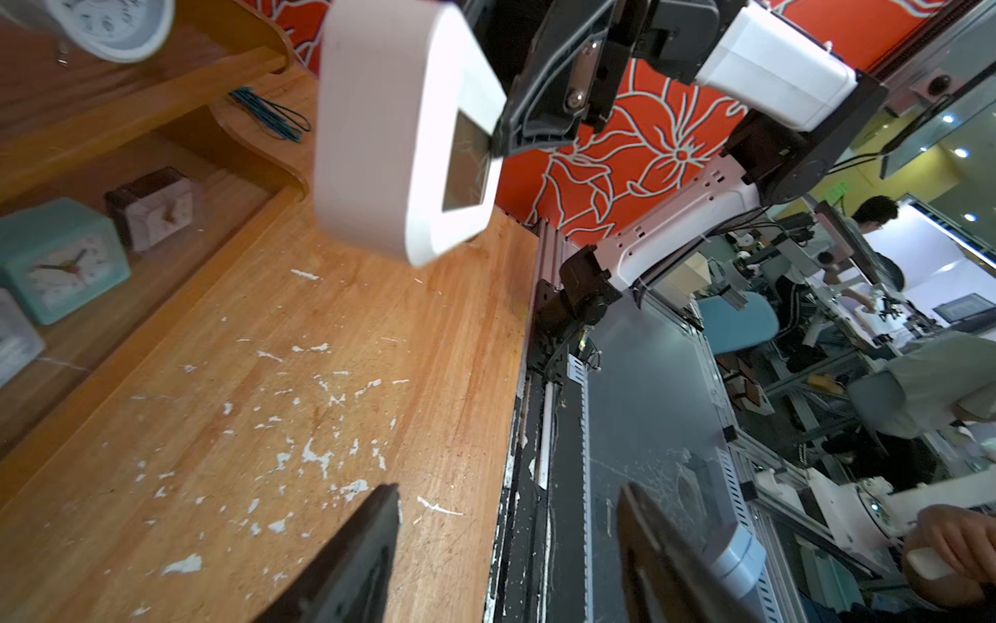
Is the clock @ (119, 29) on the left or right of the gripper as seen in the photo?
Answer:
Easy: left.
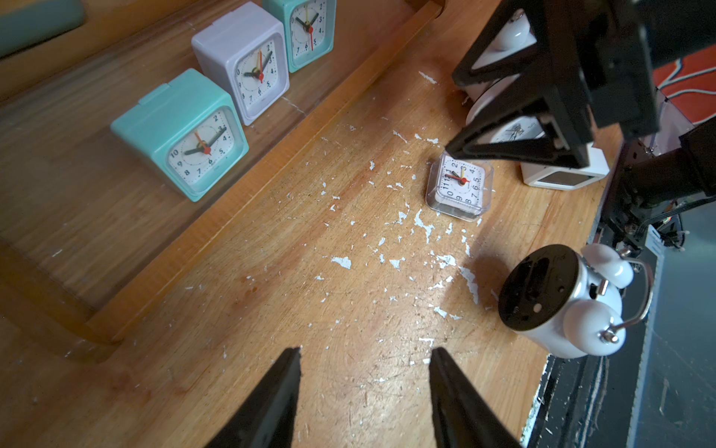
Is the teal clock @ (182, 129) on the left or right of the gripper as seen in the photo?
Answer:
Easy: left.
